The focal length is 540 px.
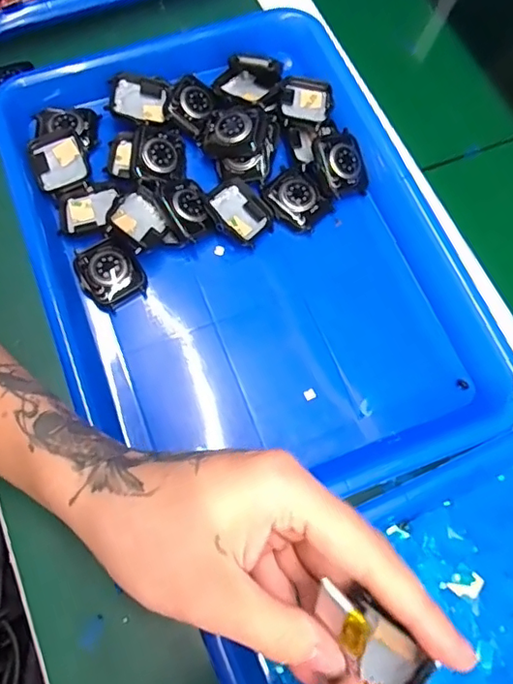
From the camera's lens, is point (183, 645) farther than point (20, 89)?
No

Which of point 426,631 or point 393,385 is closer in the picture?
point 426,631

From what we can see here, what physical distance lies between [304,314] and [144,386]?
113 millimetres

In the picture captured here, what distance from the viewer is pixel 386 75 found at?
2.882ft

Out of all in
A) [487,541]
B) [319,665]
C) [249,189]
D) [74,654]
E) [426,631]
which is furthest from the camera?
[249,189]

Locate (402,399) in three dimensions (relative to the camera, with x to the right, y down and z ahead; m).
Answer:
(0.088, 0.035, 0.349)

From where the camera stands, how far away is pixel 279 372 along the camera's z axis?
34.3cm

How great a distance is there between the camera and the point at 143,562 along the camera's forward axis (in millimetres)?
204

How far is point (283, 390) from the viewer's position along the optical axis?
33.8 cm

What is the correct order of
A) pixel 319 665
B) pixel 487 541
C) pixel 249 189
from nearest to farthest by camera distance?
pixel 319 665, pixel 487 541, pixel 249 189

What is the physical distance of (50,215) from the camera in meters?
0.352

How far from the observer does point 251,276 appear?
0.358 meters

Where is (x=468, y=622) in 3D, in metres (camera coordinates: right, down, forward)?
(0.111, 0.148, 0.310)

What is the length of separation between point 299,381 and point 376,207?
0.137 meters

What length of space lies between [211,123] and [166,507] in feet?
0.874

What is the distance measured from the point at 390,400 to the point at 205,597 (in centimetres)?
18.8

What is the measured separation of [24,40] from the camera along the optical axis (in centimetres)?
39.6

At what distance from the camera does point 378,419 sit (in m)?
0.341

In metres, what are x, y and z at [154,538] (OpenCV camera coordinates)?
(-0.039, 0.073, 0.203)

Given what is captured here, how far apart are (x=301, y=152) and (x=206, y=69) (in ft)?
0.331

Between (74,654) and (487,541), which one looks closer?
(74,654)

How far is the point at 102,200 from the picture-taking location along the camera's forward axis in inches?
14.15

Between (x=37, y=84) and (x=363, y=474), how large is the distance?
0.336 metres
